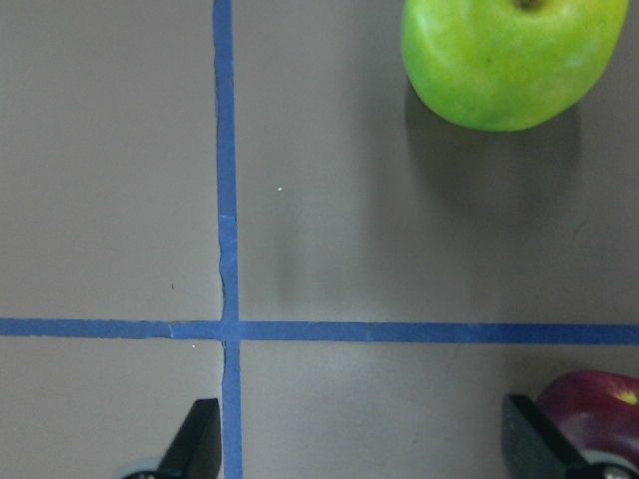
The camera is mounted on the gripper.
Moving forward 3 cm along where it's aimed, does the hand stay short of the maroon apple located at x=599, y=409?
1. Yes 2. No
2.
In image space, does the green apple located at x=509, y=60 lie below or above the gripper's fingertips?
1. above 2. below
1.
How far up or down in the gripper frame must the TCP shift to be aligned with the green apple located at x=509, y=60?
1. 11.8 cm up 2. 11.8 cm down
1.
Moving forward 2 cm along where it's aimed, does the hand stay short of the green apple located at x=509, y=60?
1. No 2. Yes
1.
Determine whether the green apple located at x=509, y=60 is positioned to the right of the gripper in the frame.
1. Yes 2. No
1.
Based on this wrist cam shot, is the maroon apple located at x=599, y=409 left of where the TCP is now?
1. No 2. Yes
1.
